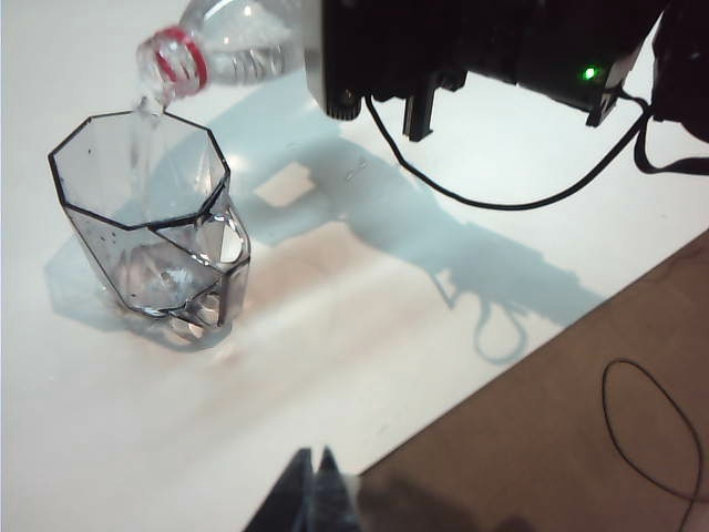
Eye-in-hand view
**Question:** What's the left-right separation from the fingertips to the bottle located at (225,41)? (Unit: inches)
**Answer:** It's 2.4 in to the left.

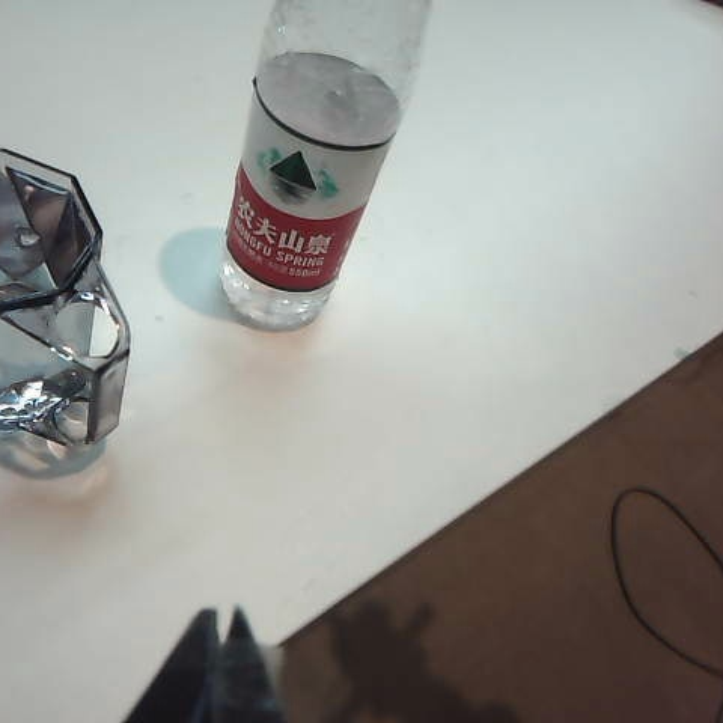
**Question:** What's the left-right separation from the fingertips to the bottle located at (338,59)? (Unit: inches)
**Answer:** It's 1.0 in to the right.

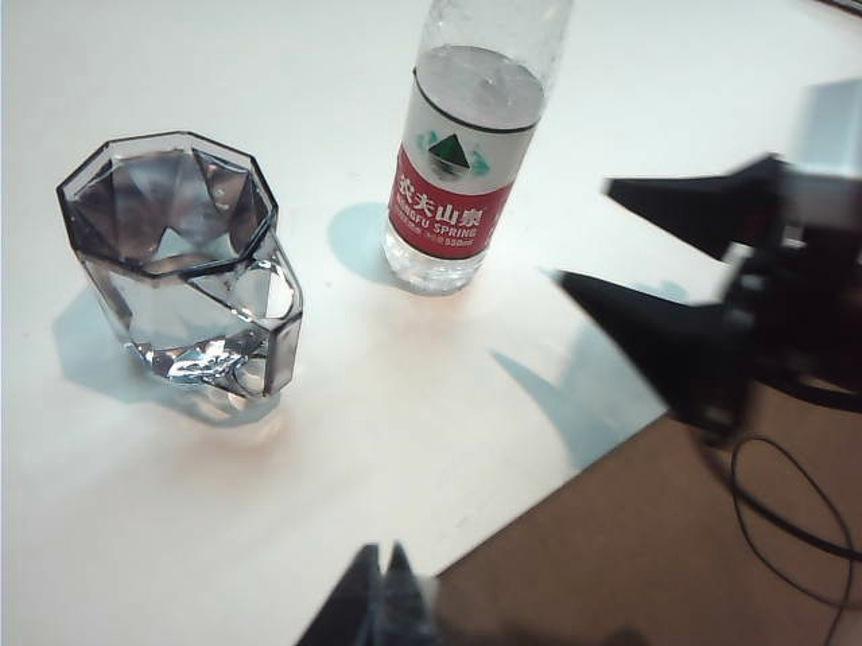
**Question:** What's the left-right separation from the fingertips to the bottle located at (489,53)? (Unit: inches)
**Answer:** It's 1.1 in to the right.

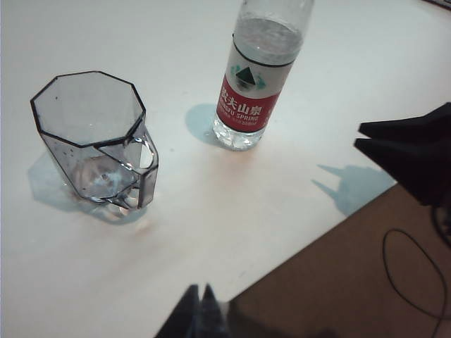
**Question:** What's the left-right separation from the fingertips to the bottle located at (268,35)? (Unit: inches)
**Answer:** It's 1.5 in to the right.

